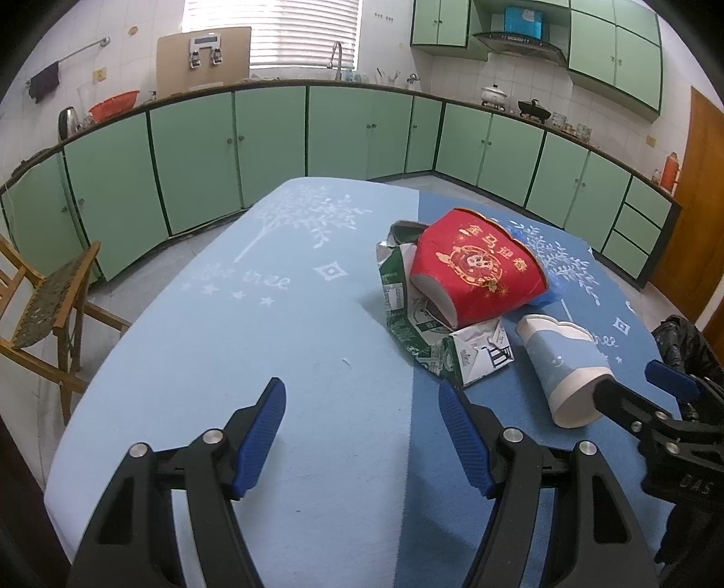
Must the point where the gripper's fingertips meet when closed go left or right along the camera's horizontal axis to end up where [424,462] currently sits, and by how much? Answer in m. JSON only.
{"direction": "right", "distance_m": 0.034}

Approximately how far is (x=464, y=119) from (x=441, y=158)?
0.450 metres

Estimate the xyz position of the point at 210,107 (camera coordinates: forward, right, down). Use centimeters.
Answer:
(89.6, -71.1, -93.9)

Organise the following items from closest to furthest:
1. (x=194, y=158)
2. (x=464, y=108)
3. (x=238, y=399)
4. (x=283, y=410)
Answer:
(x=283, y=410) < (x=238, y=399) < (x=194, y=158) < (x=464, y=108)

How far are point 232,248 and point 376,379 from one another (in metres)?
0.211

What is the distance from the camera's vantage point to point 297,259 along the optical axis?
0.855ft

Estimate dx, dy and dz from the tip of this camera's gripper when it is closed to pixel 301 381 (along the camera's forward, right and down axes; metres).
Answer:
(0.033, -0.037, 0.011)

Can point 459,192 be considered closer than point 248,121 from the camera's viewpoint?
No

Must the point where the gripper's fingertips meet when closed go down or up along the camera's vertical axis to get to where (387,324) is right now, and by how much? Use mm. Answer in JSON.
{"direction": "up", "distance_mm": 22}

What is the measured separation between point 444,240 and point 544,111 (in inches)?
91.74

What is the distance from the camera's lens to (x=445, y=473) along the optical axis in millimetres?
124

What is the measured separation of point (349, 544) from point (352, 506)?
21 millimetres

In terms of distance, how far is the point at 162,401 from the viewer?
0.453 ft

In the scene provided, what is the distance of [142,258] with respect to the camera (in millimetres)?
1094

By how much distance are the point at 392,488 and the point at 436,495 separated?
0.023 meters

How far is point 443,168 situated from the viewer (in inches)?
86.81

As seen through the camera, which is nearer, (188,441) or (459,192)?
(188,441)

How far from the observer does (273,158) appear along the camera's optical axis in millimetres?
1312

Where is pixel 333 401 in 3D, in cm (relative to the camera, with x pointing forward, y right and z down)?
(15.5, -1.7, 5.5)

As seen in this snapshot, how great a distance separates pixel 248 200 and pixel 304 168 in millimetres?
393

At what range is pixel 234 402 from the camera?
147 mm

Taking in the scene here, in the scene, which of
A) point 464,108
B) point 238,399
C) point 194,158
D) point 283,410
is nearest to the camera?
point 283,410

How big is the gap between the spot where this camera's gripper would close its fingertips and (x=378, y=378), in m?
0.042

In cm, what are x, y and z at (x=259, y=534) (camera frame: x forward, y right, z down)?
(9.3, -4.9, 10.9)

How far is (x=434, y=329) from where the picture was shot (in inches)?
7.86

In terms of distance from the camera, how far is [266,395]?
9.6 centimetres
